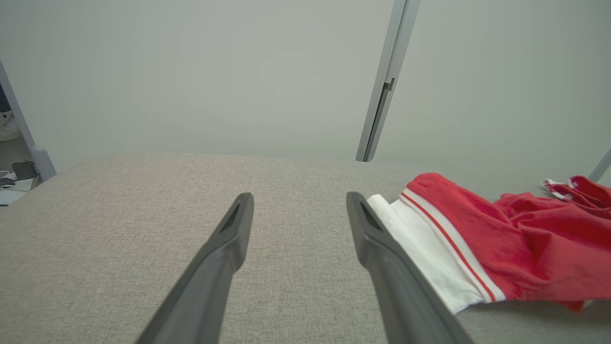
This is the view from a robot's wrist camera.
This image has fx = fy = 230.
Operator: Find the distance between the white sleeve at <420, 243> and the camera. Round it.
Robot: About 25 centimeters
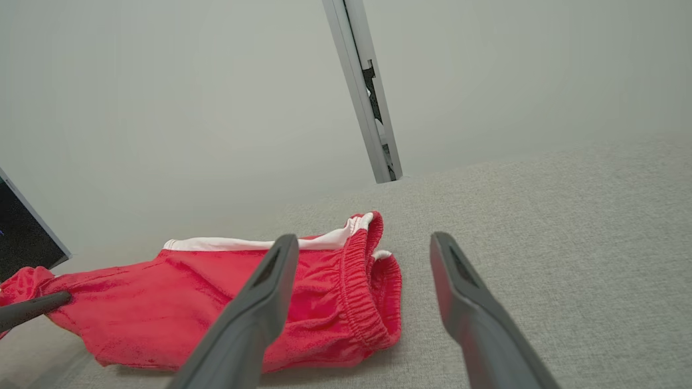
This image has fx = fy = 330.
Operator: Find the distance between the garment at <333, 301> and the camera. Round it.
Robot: About 20 centimeters
